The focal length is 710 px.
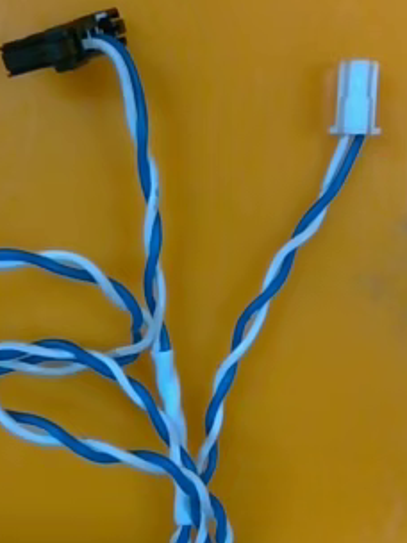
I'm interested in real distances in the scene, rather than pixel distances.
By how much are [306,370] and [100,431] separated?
0.03 m

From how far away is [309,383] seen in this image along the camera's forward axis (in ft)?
0.30

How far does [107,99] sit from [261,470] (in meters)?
0.05

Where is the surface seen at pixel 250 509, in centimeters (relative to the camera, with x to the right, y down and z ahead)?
(0.6, 3.2, 9.4)

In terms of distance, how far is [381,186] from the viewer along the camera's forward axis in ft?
0.29

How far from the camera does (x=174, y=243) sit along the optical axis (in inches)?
3.47

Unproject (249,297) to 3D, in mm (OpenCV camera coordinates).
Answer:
(6, 3, 89)

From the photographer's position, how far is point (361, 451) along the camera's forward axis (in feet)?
0.30

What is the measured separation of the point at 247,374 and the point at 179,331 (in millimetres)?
10

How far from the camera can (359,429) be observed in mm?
92

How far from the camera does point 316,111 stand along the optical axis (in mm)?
86

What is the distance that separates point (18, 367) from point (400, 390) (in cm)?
5.0

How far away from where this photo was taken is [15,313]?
89 millimetres

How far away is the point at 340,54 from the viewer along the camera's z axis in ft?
0.28

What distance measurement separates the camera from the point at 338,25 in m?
0.09

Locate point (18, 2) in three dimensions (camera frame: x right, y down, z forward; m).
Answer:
(-0.022, -0.031, 0.084)

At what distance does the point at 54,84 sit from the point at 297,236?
34mm

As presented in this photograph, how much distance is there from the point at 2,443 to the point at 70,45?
0.05m
